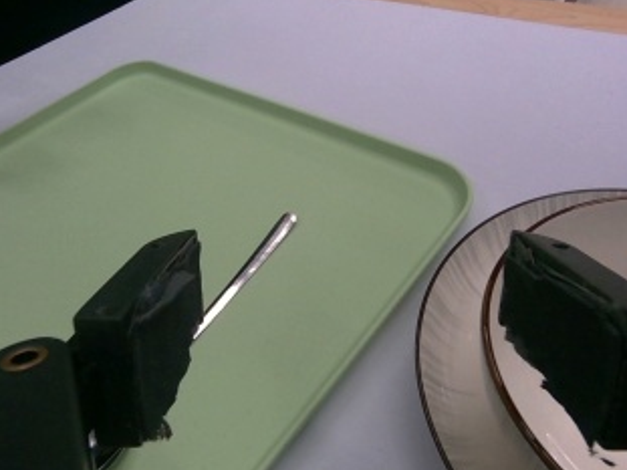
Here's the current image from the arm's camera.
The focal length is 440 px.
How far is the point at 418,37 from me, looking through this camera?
about 412 mm
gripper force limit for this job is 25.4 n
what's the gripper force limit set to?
the gripper force limit is 25.4 n.
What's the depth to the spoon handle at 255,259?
about 260 mm
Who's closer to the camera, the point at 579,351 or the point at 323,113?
the point at 579,351
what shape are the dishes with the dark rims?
round
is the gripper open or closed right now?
open
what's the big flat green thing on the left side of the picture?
a tray
